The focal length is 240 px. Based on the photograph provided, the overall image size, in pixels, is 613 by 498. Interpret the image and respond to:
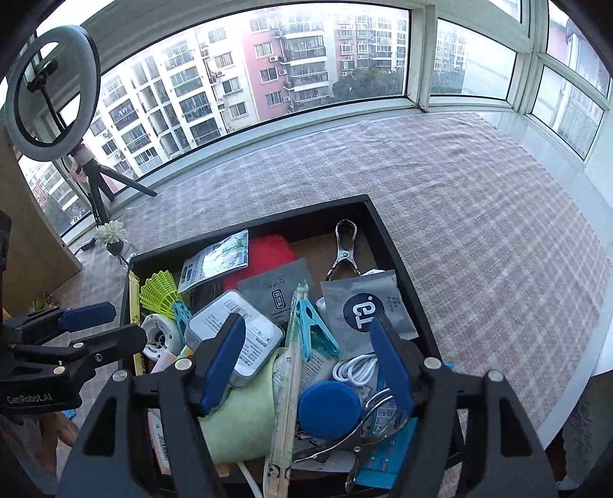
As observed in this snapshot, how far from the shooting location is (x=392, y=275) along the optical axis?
0.707 feet

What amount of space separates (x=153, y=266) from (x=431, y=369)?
13.72 inches

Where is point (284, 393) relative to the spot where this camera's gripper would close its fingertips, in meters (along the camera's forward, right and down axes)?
(0.030, -0.018, 0.069)

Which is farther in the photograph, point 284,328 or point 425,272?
point 425,272

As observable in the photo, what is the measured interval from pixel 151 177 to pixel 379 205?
493 millimetres

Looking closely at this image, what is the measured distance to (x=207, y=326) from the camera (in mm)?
171

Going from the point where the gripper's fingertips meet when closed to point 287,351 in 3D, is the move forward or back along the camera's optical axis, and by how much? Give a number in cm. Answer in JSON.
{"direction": "forward", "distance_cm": 5.5}

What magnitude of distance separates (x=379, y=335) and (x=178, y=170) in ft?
1.705

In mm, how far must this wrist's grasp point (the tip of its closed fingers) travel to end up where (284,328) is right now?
97

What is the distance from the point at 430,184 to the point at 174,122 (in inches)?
20.65

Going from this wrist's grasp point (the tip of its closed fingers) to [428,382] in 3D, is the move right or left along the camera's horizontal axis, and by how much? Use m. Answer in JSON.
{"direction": "right", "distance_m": 0.040}

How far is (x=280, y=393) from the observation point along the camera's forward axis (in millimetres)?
159

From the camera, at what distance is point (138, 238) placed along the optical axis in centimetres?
36.6

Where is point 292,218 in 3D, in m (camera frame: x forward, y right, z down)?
(0.282, -0.018, -0.044)

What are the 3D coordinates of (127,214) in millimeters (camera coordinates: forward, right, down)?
(412, -402, -93)

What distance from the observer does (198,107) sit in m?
0.389

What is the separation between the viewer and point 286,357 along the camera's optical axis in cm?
18.1

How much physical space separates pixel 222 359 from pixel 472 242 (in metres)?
0.349

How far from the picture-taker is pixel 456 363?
20.7 cm

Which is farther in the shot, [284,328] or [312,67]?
[312,67]

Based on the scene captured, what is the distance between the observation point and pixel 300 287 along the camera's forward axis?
0.218 meters

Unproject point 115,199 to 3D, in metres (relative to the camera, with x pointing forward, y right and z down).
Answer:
(0.426, -0.471, -0.138)

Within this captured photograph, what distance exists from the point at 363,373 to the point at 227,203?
32.9 cm

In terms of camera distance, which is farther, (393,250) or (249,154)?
(249,154)

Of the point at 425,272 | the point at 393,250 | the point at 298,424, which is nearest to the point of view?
the point at 298,424

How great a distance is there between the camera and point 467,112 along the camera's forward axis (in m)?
0.532

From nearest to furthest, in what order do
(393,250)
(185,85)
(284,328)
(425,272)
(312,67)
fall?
(284,328) < (393,250) < (425,272) < (185,85) < (312,67)
